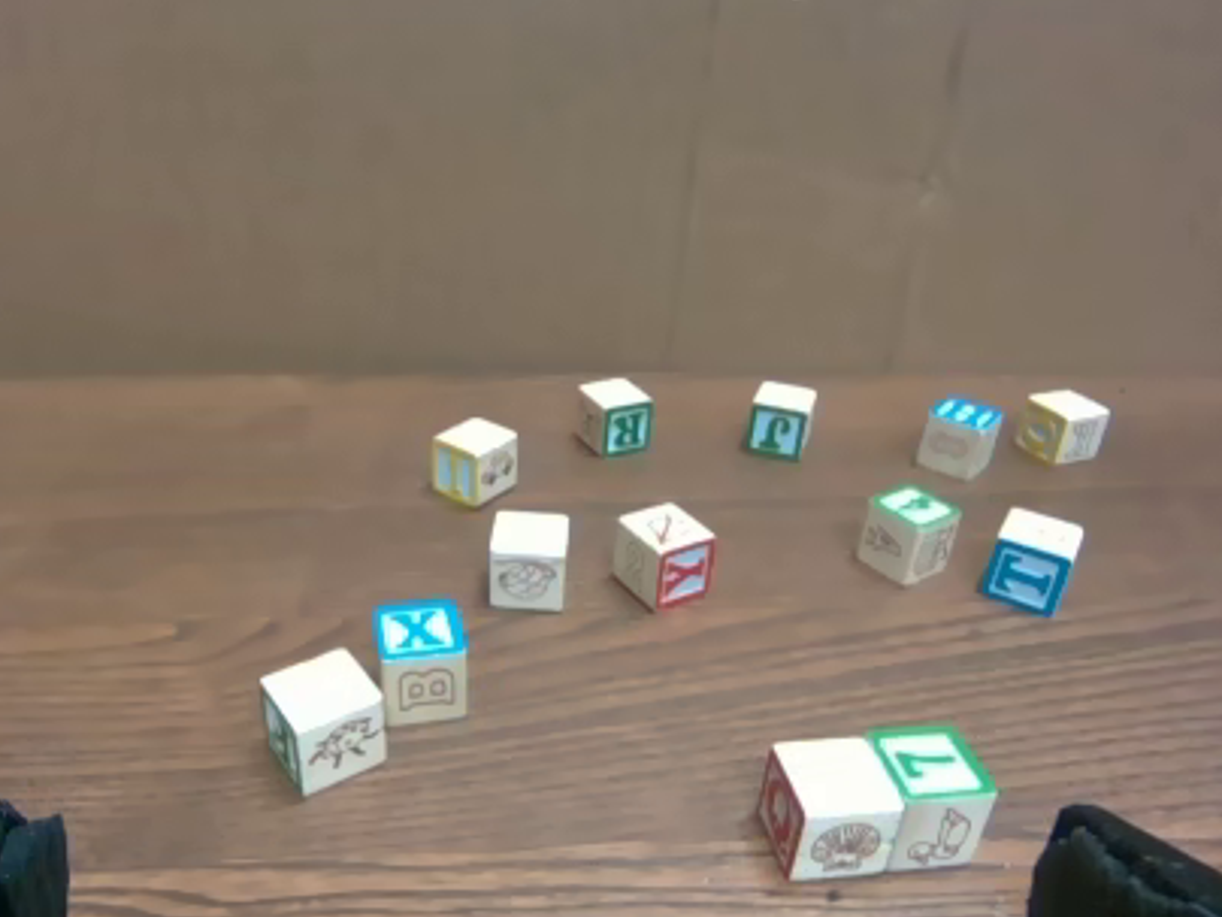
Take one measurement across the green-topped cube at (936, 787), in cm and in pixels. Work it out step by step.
Physical size ~ 4.1 cm
Edges: (927, 729), (948, 863)
Size in the image = sqrt((948 - 927)**2 + (863 - 729)**2) = 136 px
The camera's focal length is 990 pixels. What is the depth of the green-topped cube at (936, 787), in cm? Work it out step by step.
Distance = focal length * physical size / size in the image = 990 * 4.1 / 136 = 29.8 cm
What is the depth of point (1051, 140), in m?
0.571
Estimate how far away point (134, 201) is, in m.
0.567
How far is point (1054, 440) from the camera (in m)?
0.525
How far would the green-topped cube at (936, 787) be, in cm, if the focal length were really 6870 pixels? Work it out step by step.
Distance = focal length * physical size / size in the image = 6870 * 4.1 / 136 = 207.1 cm
